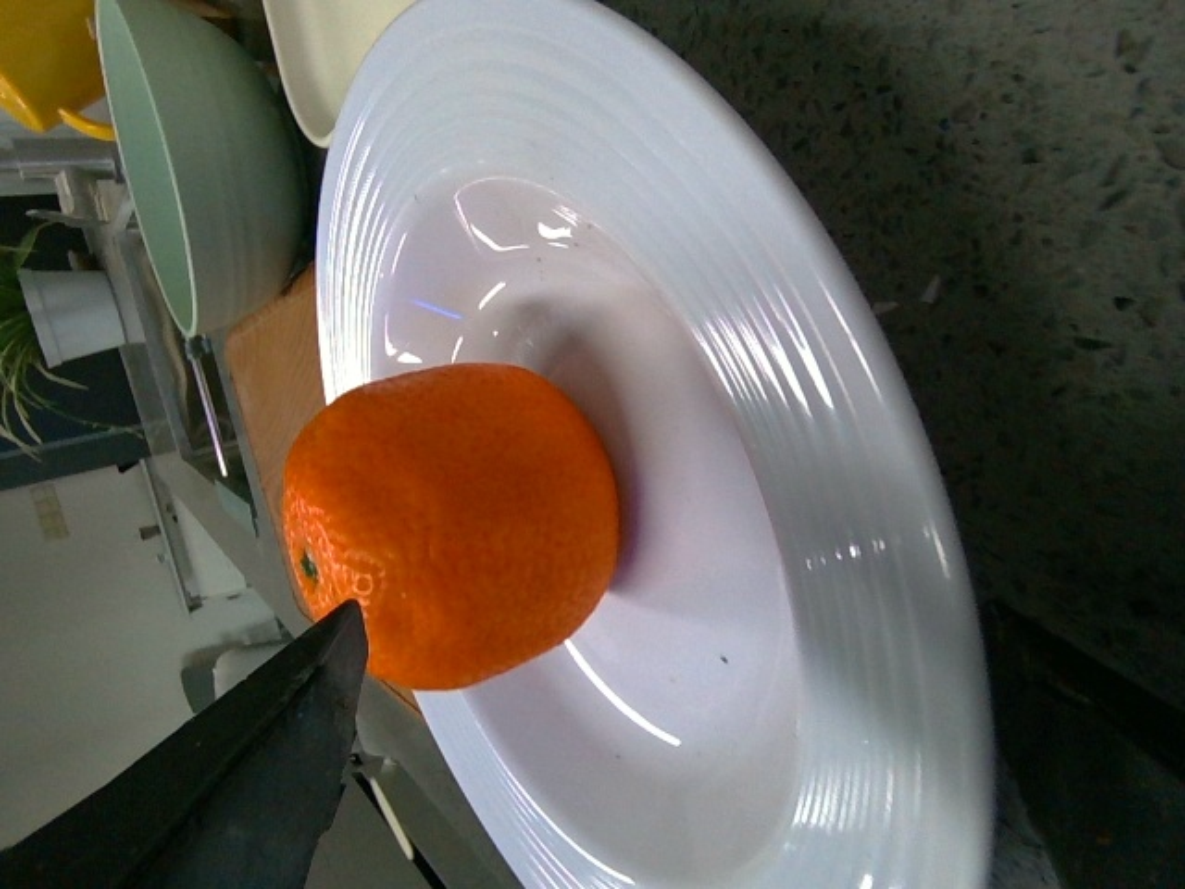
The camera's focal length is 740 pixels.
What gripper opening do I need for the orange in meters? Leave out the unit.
0.069
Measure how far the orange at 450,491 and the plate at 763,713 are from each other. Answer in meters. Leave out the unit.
0.076
